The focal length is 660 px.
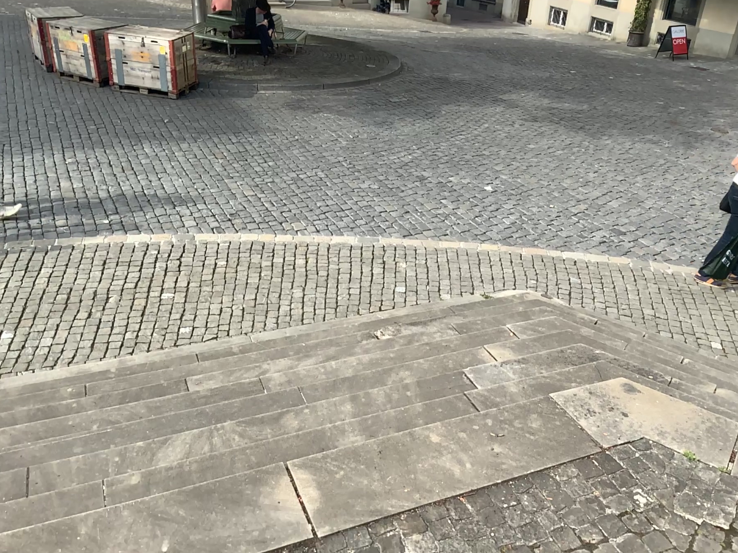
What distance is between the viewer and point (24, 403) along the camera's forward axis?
143 inches

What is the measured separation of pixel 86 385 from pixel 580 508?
2908mm

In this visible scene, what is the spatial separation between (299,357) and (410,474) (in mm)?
1844

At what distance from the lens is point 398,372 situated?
11.4ft

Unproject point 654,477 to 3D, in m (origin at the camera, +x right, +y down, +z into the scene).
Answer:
(1.06, 0.75, 2.44)

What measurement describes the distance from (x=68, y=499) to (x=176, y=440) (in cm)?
54

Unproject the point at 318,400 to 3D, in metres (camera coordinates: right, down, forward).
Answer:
(-0.25, 0.60, 3.18)

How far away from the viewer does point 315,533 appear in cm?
213

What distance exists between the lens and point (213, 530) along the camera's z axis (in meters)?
2.09

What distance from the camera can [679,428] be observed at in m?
2.68

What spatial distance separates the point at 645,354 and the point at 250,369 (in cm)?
223

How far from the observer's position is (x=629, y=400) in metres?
2.84

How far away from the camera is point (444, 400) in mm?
2947

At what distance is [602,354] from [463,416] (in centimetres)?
110

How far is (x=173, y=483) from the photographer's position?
2349mm

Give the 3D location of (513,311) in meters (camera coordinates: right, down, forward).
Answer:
(1.04, 0.25, 4.74)

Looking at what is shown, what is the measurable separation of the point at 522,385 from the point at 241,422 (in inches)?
50.4

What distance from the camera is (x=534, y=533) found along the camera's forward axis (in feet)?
7.16
